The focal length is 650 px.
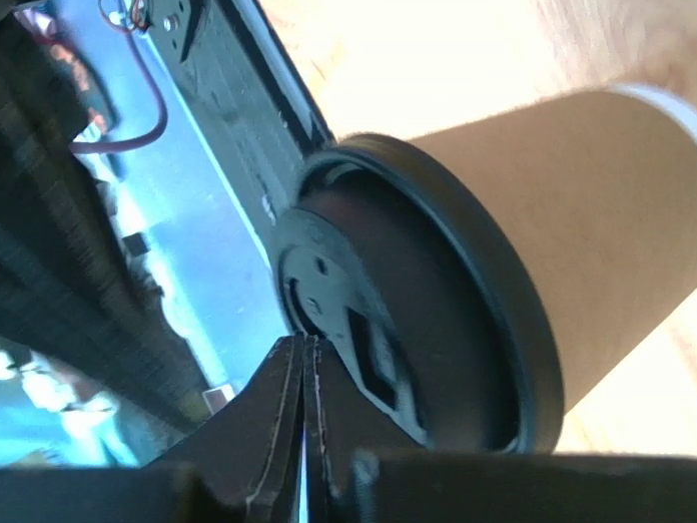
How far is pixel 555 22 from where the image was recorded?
0.20m

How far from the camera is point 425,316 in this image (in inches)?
4.68

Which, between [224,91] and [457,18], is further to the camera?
[224,91]

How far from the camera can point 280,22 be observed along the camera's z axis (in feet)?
1.07

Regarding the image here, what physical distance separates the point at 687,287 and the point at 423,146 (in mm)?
77

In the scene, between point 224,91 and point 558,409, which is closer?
point 558,409

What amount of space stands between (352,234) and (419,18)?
145 mm

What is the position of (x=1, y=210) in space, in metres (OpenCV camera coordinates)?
(-0.060, -0.009, 0.108)

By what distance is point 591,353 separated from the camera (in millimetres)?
134

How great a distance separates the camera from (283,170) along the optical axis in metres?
0.39

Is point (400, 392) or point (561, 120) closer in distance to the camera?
point (400, 392)

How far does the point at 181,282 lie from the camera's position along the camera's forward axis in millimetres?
761

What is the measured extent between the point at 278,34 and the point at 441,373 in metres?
0.26

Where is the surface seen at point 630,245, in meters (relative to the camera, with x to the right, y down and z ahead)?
(0.059, -0.003, 0.141)

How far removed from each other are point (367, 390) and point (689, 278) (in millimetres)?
85

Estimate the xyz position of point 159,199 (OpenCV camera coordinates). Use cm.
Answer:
(-20.5, -6.6, 68.7)

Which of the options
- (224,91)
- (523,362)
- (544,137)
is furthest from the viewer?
(224,91)

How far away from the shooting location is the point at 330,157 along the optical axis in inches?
5.77

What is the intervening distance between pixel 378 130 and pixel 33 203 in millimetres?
203

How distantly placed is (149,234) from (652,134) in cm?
72.3

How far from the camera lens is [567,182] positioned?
0.14 metres

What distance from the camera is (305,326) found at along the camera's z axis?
16.4cm

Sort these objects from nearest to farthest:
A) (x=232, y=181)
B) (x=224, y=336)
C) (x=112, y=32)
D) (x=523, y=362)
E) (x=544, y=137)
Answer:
(x=523, y=362) → (x=544, y=137) → (x=232, y=181) → (x=112, y=32) → (x=224, y=336)
